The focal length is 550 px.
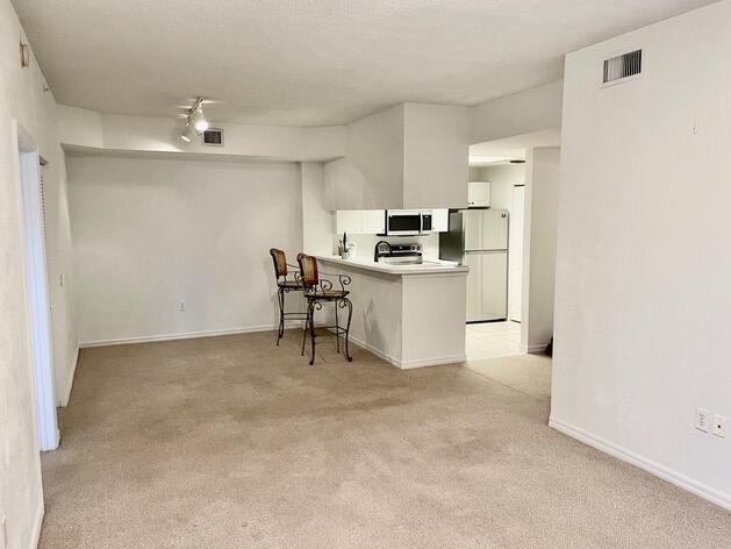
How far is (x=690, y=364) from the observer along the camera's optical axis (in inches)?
117

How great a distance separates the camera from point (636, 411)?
3280mm

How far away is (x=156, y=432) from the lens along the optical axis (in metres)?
3.86

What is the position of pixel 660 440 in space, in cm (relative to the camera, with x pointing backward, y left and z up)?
(-315, -169, -95)

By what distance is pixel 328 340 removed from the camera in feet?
21.8

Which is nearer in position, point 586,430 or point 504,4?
point 504,4

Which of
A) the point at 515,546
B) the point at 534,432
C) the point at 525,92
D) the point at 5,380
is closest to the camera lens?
the point at 5,380

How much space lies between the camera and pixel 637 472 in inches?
126

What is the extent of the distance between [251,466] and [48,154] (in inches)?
114

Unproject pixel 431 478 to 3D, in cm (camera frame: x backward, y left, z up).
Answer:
(-315, -38, -117)

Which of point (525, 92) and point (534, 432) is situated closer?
point (534, 432)

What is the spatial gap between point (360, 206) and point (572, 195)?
2874 millimetres

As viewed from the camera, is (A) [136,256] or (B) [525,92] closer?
(B) [525,92]

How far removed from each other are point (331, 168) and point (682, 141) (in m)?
4.56

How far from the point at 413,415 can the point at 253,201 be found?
13.1 ft

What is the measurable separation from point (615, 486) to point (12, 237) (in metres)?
3.29

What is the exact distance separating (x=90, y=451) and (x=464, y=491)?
2.39 meters

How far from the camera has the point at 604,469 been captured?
128 inches

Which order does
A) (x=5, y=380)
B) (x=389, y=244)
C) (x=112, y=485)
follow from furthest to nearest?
(x=389, y=244) > (x=112, y=485) > (x=5, y=380)

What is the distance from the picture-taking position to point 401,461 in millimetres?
3376

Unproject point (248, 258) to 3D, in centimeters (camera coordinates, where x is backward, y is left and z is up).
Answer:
(-712, 153, 20)

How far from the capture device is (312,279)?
5.66 metres

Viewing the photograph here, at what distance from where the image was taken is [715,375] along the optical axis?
2.86m
